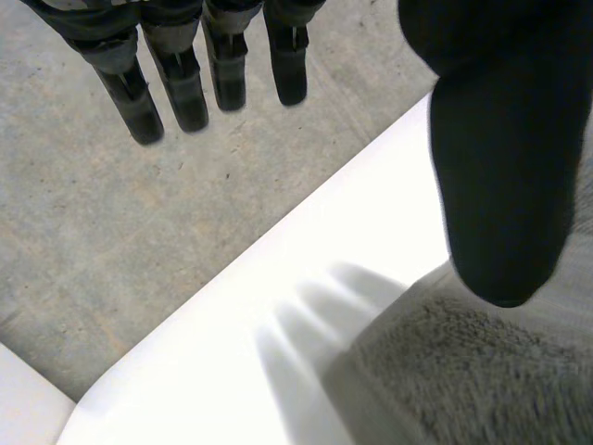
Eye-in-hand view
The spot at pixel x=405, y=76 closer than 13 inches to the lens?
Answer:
no
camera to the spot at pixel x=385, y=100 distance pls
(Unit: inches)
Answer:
22.9 inches
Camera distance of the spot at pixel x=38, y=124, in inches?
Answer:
17.7 inches
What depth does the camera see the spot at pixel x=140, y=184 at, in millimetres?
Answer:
491 millimetres
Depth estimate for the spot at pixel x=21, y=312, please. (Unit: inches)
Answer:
18.4 inches
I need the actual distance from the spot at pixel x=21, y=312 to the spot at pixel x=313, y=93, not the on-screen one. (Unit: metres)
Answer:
0.500 metres
